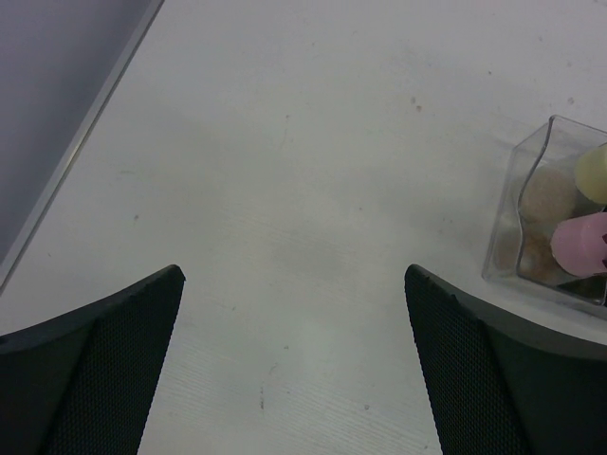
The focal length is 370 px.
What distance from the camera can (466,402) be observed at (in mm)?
96

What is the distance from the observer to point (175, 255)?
1.164 feet

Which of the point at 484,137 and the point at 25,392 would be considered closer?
the point at 25,392

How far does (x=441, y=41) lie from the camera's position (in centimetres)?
42.0

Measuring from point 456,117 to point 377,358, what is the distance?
0.270 meters

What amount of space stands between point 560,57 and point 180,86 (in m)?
0.434

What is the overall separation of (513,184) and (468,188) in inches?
2.04

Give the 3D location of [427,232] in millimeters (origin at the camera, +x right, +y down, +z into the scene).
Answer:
(120, 2, 377)

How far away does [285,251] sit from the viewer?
363 mm

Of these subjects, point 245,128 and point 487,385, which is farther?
point 245,128

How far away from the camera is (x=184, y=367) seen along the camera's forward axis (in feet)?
1.105

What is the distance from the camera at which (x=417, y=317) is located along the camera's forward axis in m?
0.135

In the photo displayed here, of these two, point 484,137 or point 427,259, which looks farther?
point 484,137

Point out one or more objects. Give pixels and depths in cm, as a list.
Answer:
- tray (531, 190): 37.4 cm
- pink cap (580, 242): 27.2 cm

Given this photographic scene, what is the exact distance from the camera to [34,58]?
13.89 inches

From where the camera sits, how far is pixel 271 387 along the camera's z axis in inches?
13.36

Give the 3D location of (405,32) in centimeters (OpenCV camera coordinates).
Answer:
(11.0, -22.6, 41.9)

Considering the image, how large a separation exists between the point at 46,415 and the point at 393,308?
32.1 centimetres
